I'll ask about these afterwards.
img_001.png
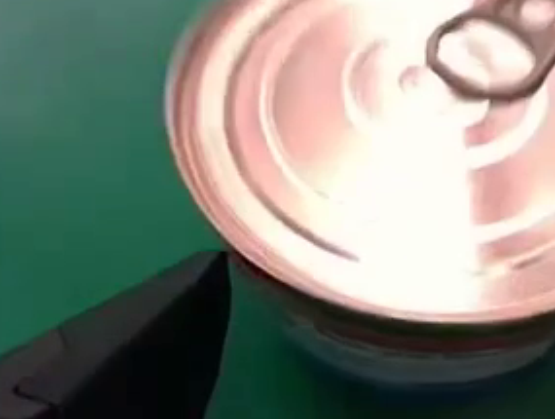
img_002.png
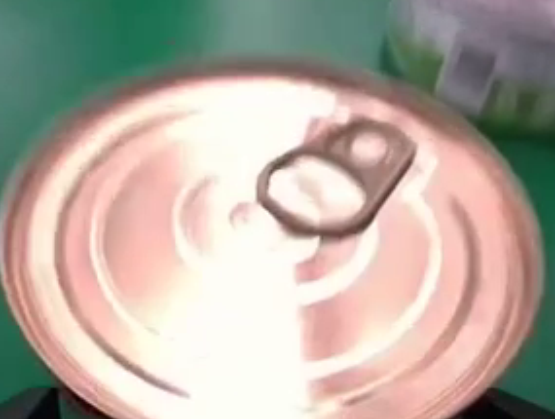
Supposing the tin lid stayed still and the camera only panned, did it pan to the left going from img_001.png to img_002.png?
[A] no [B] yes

A

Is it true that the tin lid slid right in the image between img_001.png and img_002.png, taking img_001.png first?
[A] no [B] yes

A

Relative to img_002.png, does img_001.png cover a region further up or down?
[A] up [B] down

B

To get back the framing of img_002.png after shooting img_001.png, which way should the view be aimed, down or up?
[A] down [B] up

B

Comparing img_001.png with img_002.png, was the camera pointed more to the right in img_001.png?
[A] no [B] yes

A

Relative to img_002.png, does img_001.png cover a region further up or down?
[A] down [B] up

A

